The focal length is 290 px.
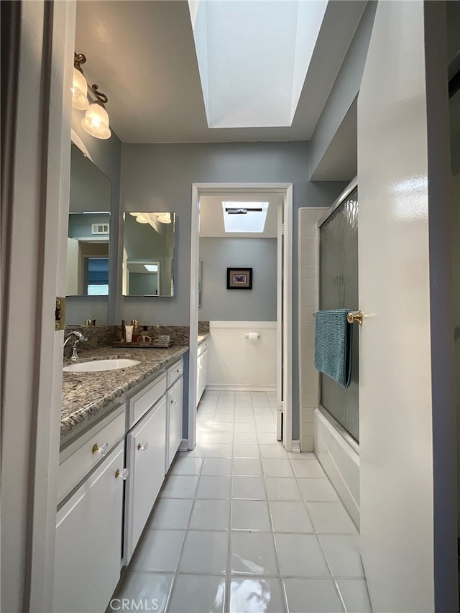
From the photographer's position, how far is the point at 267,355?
423 cm

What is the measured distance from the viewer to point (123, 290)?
2.28 m

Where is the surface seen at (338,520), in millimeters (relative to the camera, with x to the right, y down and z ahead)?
(544, 1071, 1456)

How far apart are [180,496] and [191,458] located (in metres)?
0.46

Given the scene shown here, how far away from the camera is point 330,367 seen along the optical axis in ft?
5.52

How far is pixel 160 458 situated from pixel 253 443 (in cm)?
108

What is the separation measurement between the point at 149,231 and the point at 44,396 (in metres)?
2.05

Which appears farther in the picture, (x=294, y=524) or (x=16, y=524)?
(x=294, y=524)

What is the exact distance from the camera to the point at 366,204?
3.47 feet

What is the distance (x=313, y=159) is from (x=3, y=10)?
6.98ft

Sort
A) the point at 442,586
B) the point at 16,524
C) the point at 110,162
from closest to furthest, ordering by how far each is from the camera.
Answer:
the point at 16,524
the point at 442,586
the point at 110,162

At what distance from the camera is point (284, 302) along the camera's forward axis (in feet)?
7.59

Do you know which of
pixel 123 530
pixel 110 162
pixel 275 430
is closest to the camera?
pixel 123 530

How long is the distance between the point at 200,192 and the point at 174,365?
139 cm

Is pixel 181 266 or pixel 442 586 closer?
pixel 442 586

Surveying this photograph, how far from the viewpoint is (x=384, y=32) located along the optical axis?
86 cm

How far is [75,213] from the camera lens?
1674 mm

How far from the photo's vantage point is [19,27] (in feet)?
1.19

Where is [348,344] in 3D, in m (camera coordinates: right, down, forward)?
(0.61, 0.20, 1.50)

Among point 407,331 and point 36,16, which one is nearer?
point 36,16

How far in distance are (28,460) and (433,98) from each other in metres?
0.97

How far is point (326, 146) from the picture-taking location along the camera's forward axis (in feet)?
6.03

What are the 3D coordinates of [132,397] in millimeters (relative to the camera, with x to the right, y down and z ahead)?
(-360, 335, 1076)
